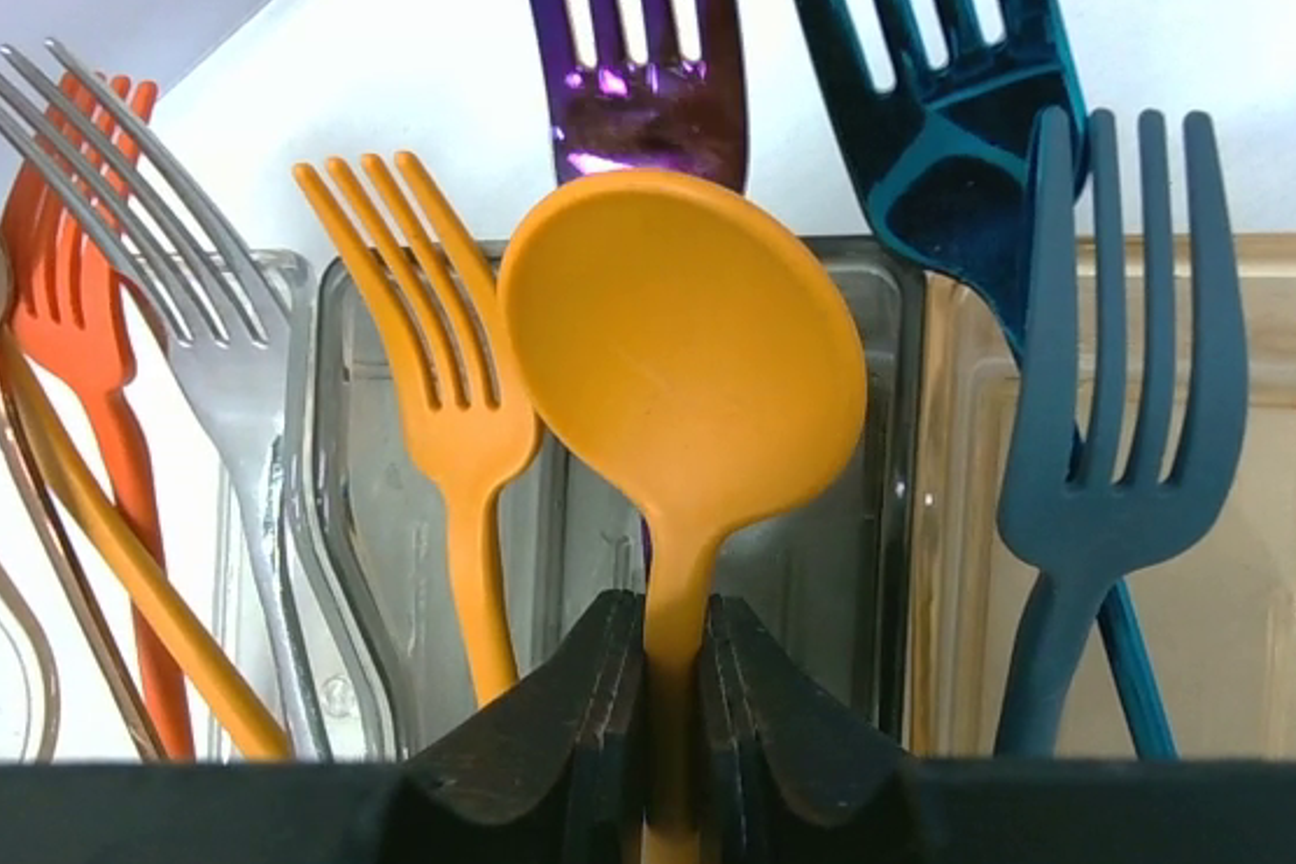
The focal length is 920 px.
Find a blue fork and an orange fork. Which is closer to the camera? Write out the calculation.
Blue fork: at (1089, 522), depth ≈ 9.6 cm
Orange fork: at (68, 289), depth ≈ 13.5 cm
Compare the depths: 9.6 < 13.5
Closer to the camera: blue fork
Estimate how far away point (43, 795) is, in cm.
3.2
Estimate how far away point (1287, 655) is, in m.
0.146
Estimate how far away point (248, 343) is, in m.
0.130
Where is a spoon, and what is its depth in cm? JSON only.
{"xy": [686, 343], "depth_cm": 10.4}
